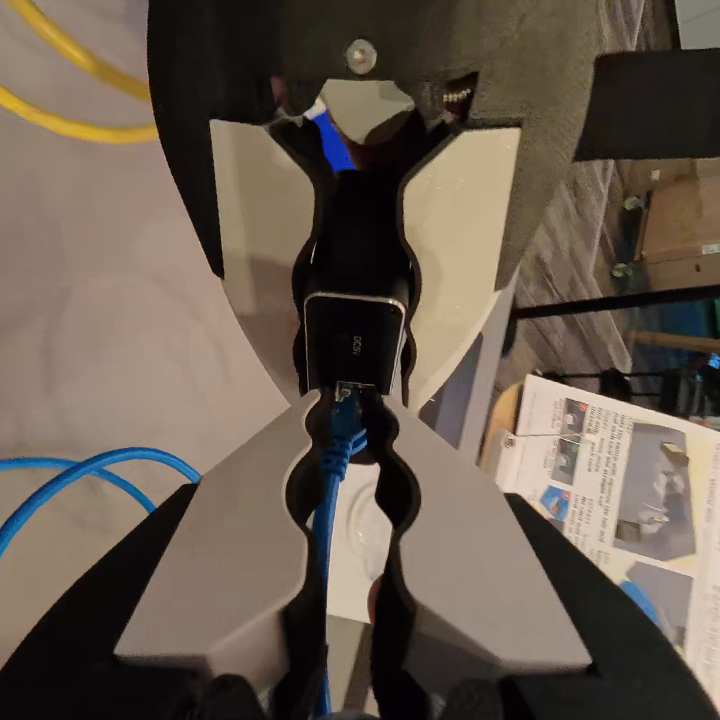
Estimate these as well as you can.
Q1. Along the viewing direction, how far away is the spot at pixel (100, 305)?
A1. About 340 mm.

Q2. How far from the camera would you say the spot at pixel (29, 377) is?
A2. About 302 mm.

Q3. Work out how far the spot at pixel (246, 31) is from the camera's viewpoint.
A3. About 112 mm.

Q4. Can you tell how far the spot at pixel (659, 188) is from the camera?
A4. About 3807 mm.

